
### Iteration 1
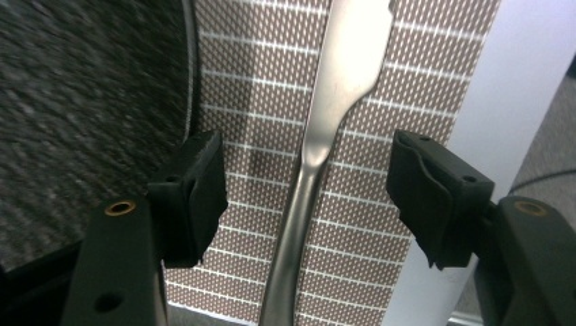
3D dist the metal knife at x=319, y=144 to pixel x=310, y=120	1.0 cm

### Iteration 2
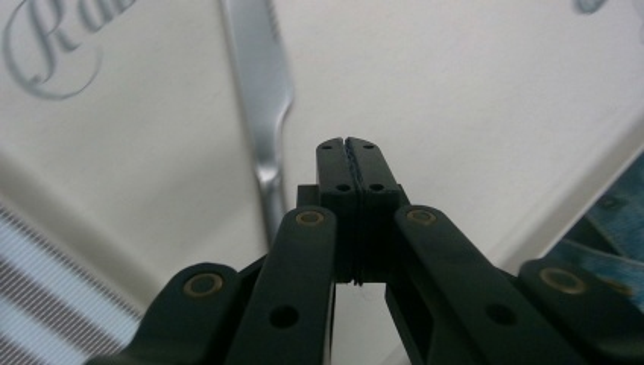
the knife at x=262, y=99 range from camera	13.8 cm
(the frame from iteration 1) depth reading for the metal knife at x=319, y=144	11.3 cm
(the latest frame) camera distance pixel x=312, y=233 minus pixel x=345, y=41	-7.3 cm
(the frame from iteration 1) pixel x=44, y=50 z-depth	10.3 cm
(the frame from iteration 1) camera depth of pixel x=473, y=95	10.1 cm
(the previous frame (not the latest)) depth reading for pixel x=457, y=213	6.9 cm
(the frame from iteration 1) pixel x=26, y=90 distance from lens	10.8 cm
